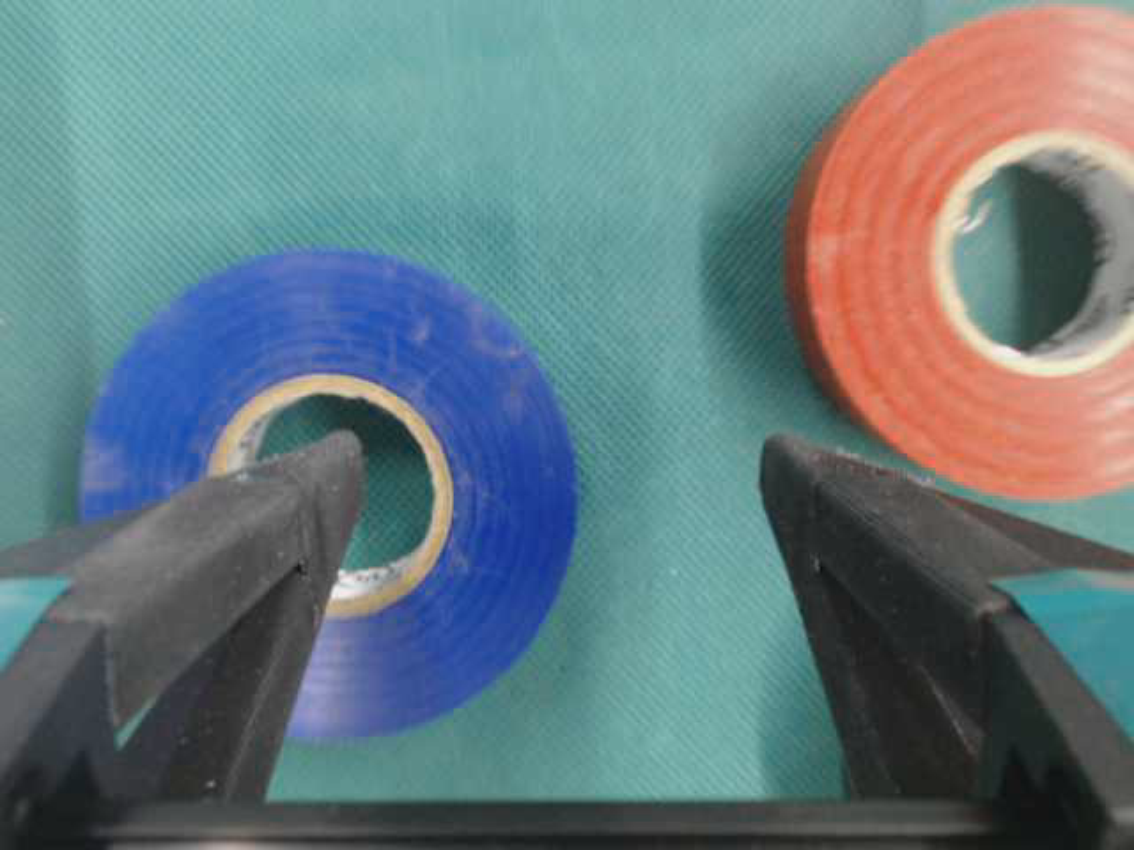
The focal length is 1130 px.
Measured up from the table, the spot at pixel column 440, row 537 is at eighteen millimetres.
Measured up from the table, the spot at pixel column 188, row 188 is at zero millimetres.
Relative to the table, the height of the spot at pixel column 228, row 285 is eighteen millimetres.
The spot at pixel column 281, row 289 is eighteen millimetres above the table.
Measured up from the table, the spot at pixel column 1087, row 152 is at seventeen millimetres.
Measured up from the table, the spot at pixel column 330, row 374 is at eighteen millimetres.
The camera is one hundred ninety-three millimetres above the table.
